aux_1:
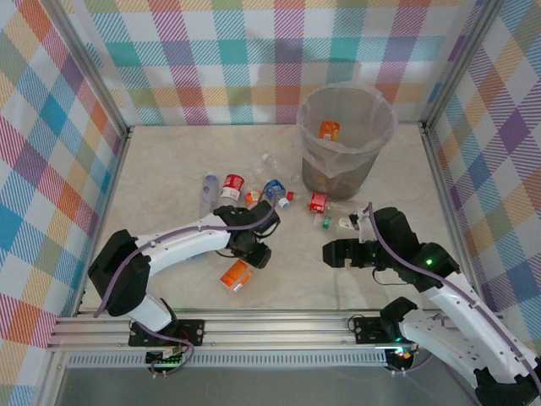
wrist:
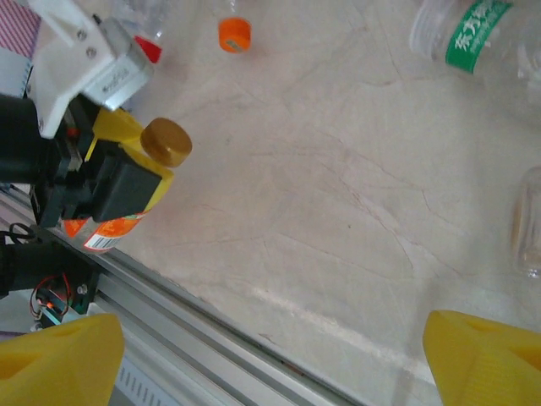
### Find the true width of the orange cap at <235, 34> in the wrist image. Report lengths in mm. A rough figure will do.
approx. 30 mm

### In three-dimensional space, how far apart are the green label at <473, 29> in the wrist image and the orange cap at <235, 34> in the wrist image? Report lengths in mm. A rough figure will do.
approx. 192 mm

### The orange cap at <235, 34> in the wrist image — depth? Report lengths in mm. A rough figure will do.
approx. 299 mm

